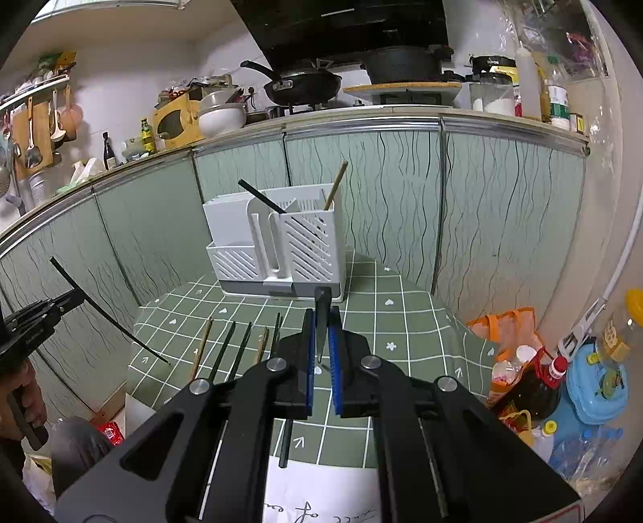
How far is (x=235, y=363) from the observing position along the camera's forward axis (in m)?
0.317

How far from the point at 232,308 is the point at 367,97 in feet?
2.822

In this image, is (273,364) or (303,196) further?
(303,196)

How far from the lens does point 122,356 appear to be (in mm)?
639

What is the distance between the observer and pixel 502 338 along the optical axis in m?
0.510

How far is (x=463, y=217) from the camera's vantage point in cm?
55.6

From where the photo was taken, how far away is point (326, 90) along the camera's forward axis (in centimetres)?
81.3

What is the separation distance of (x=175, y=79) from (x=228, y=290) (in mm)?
1431

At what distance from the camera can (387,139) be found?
564mm

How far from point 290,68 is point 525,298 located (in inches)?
56.70

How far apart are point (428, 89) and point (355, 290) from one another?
692 mm

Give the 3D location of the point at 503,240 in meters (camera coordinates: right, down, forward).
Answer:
(0.497, -0.044, 0.528)

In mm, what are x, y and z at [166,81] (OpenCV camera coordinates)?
(-970, -1115, 1042)

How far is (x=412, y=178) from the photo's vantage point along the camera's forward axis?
58.6 cm

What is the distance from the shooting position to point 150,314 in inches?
16.59

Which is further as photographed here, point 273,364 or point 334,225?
point 334,225

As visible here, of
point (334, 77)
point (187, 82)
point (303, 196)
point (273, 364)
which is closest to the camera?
point (273, 364)
